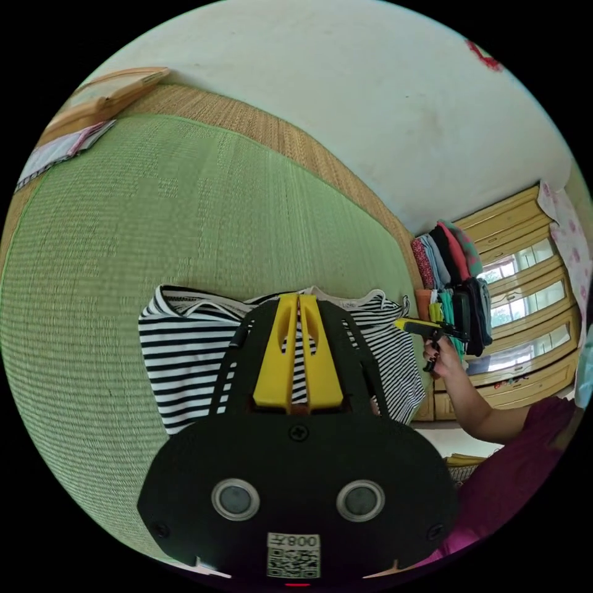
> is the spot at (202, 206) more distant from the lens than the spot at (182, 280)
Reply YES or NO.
YES
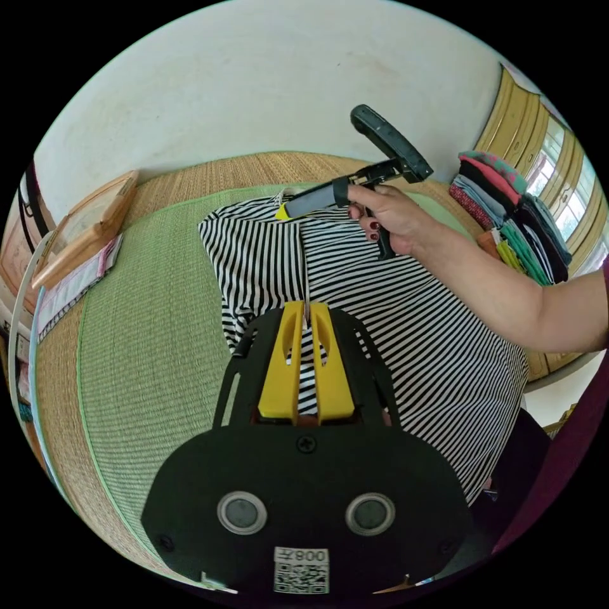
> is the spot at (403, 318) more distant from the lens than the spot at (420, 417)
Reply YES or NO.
YES
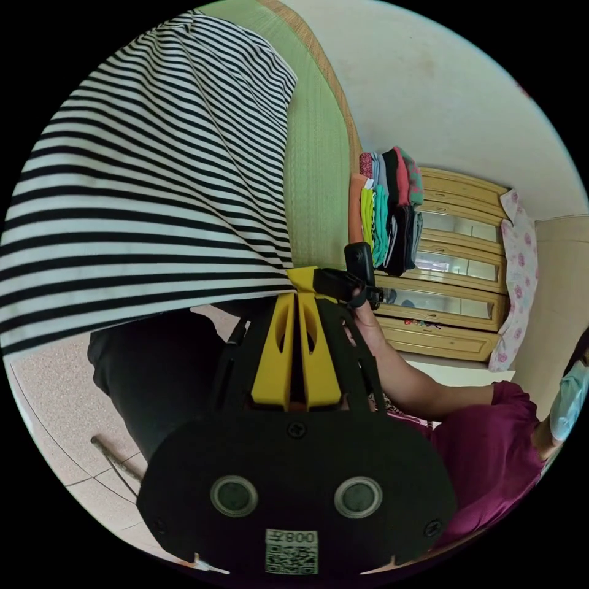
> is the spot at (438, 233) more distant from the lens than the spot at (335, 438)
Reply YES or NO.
YES
